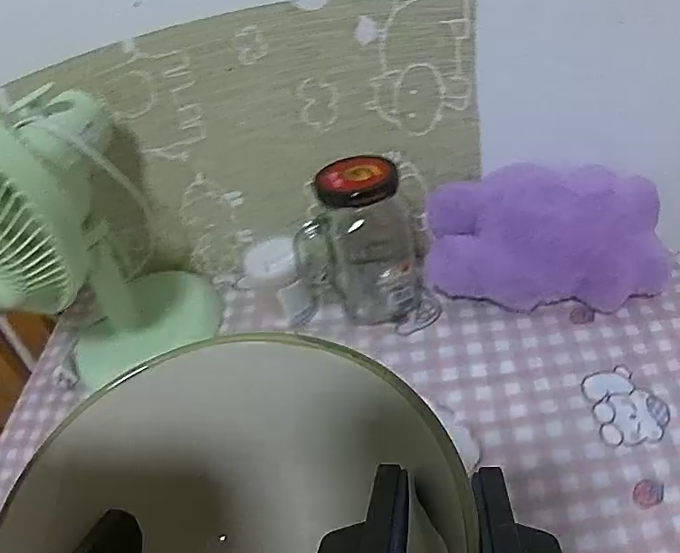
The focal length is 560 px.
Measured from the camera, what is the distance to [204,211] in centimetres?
58.9

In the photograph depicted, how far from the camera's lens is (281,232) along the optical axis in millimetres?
596

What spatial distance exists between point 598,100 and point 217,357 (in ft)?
1.486

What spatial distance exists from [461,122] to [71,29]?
39.7 cm

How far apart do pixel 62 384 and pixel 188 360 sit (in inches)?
18.55

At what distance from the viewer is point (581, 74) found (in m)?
0.450

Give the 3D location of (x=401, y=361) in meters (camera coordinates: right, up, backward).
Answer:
(0.052, -0.072, -0.472)

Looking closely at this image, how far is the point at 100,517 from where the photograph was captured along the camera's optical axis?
141mm

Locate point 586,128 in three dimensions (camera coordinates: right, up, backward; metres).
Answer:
(0.227, 0.147, -0.482)

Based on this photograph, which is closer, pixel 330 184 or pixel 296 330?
pixel 330 184

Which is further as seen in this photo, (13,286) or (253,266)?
(253,266)

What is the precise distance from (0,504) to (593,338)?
0.570 meters

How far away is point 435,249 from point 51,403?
41.9 centimetres

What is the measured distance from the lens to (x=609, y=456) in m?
0.355

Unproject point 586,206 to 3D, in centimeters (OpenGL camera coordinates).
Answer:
(21.0, 6.5, -44.7)

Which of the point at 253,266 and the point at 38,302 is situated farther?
the point at 253,266

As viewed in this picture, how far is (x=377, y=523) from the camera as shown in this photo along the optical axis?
0.093 metres

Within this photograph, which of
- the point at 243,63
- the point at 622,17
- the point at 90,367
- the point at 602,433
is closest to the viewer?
the point at 602,433

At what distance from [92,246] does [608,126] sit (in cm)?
49.5

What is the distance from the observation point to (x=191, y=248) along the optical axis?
0.622m

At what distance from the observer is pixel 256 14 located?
1.496 feet

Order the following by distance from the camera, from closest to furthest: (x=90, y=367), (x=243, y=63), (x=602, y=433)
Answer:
(x=602, y=433) → (x=243, y=63) → (x=90, y=367)

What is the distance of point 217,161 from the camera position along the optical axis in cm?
55.3
